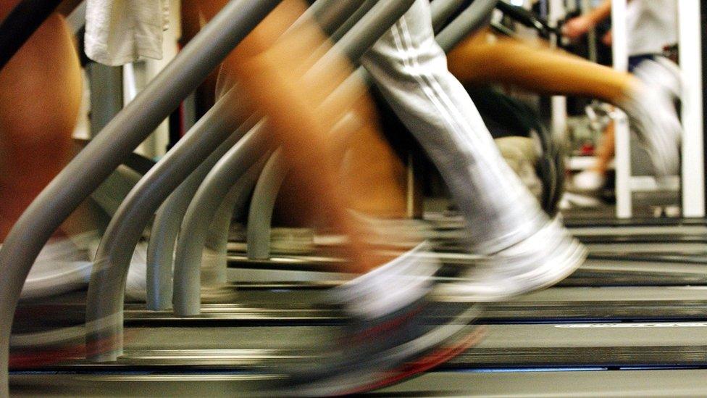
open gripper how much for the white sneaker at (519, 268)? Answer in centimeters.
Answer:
Just about 8.6 cm.
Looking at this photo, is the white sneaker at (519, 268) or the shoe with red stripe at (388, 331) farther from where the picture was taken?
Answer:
The white sneaker.
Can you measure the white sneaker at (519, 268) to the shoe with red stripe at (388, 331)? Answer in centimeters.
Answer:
51.9 cm
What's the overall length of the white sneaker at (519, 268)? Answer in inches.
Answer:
I'd say 10.5 in.
